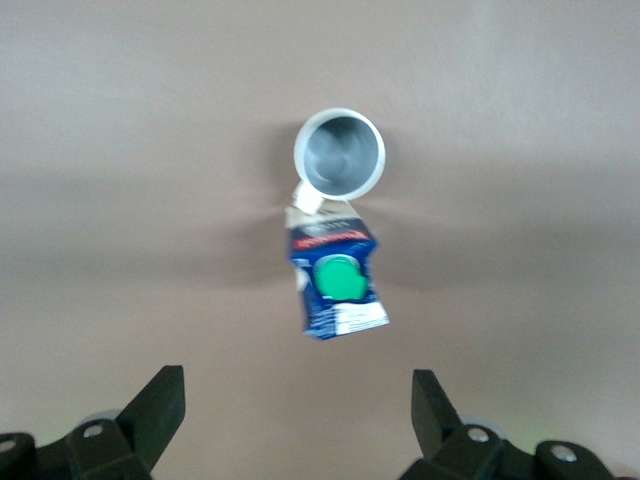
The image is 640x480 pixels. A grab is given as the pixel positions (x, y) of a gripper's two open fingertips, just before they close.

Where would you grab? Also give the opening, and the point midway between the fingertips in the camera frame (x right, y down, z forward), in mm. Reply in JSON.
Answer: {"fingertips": [[280, 247], [382, 238]], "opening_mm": 87, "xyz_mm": [7, -1, 329]}

